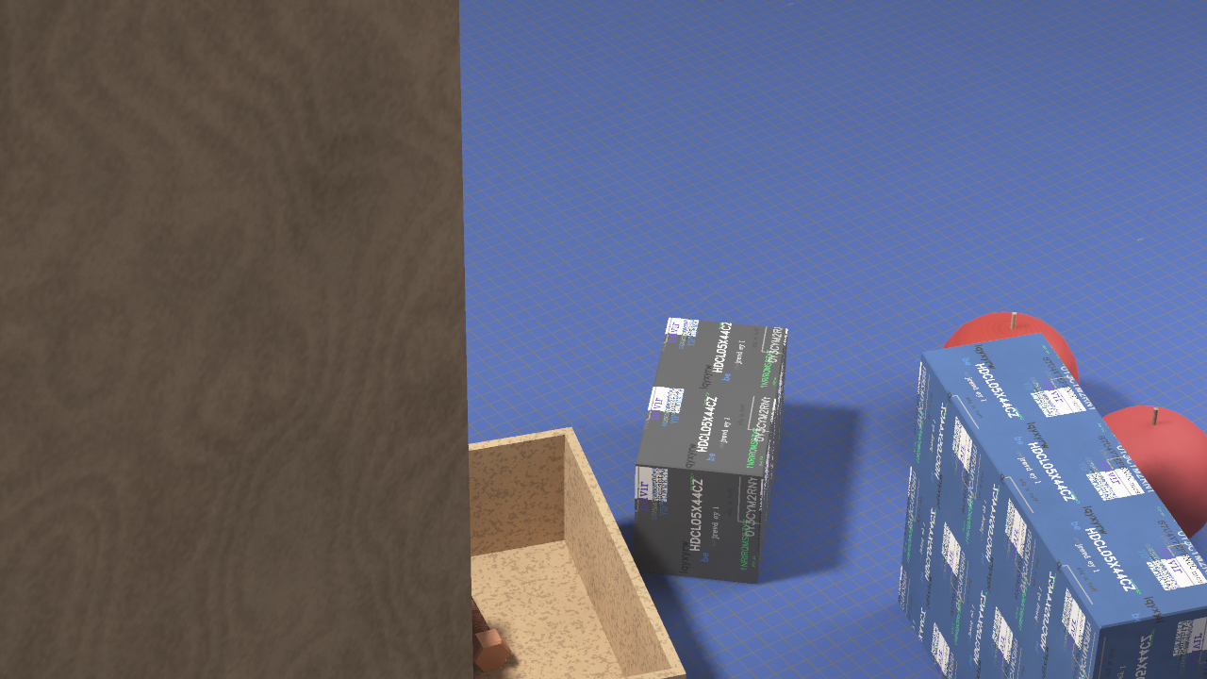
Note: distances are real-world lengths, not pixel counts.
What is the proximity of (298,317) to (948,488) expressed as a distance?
0.694m

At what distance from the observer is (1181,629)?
1249 mm

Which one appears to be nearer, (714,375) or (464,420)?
(464,420)

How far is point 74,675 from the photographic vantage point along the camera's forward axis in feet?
2.403

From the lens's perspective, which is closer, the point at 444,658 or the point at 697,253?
the point at 444,658

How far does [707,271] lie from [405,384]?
37.50 inches

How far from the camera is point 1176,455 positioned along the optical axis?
1.490 m

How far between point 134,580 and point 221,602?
40 millimetres

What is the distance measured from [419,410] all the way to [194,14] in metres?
0.178

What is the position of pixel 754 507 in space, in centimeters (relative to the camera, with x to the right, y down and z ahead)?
(7.9, 8.8, 147.6)

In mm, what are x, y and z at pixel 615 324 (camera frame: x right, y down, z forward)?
(7, -9, 1700)

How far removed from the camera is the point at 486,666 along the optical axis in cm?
144.0

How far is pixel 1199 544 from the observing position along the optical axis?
5.045 feet

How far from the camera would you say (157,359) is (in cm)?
71.1

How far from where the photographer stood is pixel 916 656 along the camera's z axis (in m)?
1.461

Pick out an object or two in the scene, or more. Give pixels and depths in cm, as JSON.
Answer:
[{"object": "box", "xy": [710, 451], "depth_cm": 147.9}]

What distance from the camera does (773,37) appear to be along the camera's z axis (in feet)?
6.521

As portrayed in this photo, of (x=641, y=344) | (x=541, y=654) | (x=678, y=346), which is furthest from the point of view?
(x=641, y=344)
